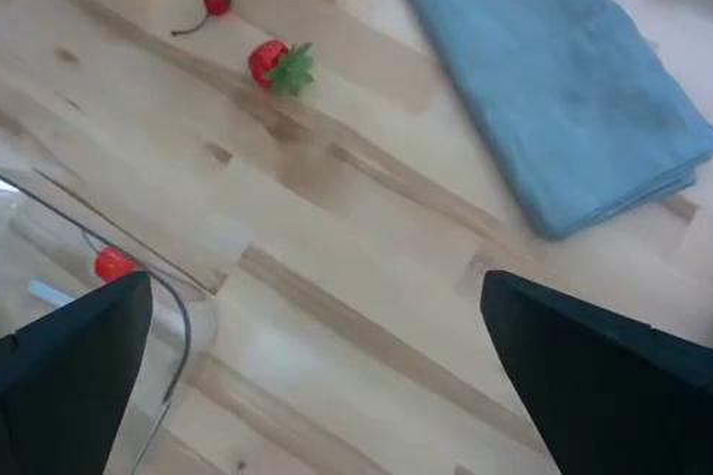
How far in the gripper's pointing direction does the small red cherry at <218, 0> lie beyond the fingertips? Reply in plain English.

Around 27.8 cm to go.

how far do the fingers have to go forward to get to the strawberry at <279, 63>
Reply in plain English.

About 23.3 cm along the axis.

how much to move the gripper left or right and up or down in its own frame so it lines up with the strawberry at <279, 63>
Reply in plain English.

To center the strawberry at <279, 63> on the tool axis, the gripper moves 1.6 cm to the left and 3.6 cm up.

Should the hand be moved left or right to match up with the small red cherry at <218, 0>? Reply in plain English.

Left, no doubt.

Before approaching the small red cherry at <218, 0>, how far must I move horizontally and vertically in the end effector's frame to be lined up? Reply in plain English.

The gripper should go 6.0 cm to the left and 7.7 cm up.

